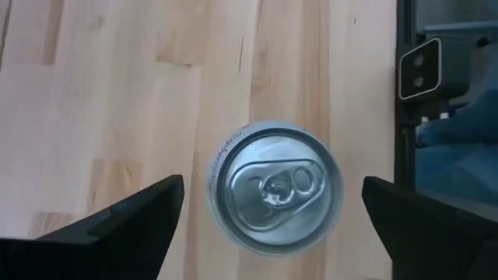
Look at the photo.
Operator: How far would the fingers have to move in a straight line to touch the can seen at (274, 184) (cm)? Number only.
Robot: 0.2
